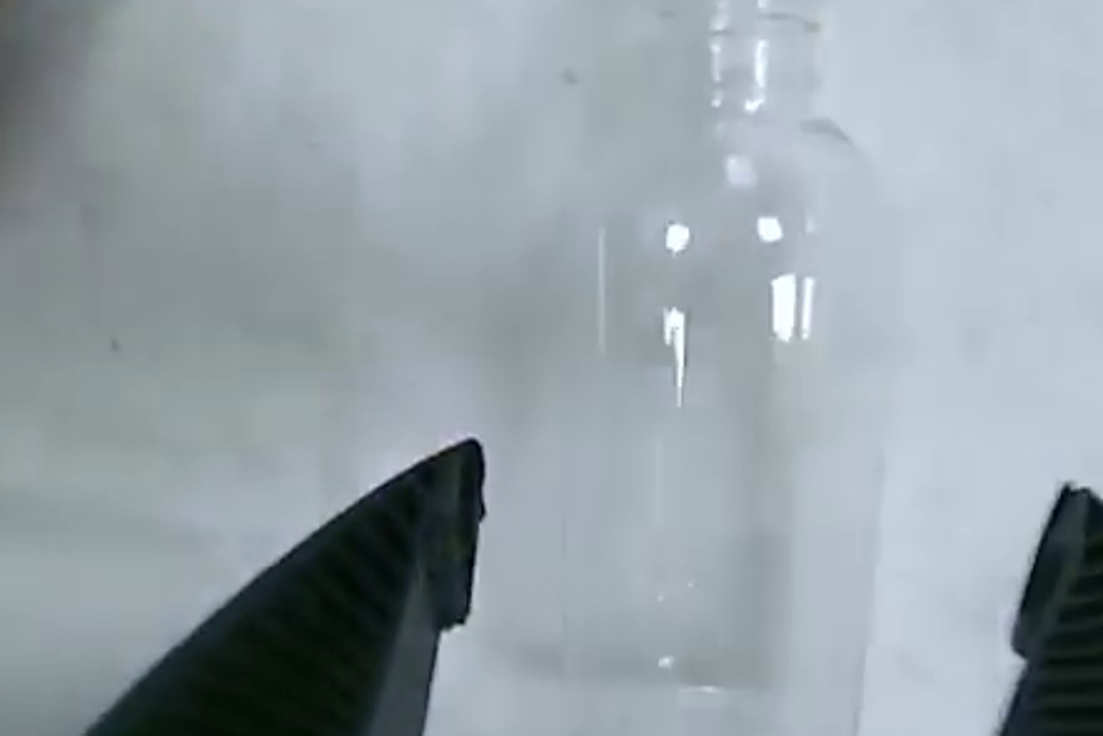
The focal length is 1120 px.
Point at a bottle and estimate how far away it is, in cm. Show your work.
Location: (722, 510)
Edge pixels: (577, 414), (882, 441)
Size in pixels = √((882 - 577)² + (441 - 414)²) = 306 px
Real size ≈ 4.7 cm
Distance from the camera = focal length · real size / size in pixels = 1120 · 4.7 / 306 = 17.2 cm
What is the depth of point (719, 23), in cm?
16.0
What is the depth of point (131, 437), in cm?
17.6
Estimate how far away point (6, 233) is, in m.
0.17
